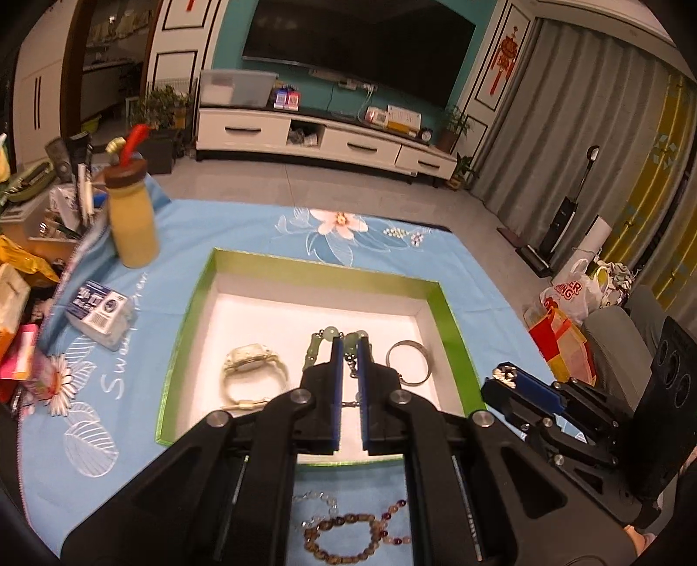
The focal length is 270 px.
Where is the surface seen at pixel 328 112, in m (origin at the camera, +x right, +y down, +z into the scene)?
(-0.145, -1.193, 1.693)

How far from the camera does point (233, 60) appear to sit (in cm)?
125.3

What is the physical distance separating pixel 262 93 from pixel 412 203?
128.3 cm

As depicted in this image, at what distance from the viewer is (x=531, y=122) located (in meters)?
1.74

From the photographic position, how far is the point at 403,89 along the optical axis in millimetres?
1702

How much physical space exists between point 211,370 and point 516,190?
8.741 ft

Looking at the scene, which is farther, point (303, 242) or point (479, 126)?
point (479, 126)

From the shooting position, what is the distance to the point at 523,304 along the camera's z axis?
4.393 feet

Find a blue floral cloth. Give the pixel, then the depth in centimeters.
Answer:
(245,227), 41.4 centimeters

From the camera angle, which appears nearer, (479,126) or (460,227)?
(460,227)

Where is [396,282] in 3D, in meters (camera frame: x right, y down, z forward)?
(0.058, 0.008, 0.321)

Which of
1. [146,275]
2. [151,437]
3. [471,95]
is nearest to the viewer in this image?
[151,437]

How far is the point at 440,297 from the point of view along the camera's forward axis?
319 mm

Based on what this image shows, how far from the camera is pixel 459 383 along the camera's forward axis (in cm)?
25.3

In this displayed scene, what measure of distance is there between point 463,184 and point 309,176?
5.748ft

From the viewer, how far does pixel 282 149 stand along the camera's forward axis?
1593 mm

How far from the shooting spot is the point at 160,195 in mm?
361

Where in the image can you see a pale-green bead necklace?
[315,348]

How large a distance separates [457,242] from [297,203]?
101.3 cm
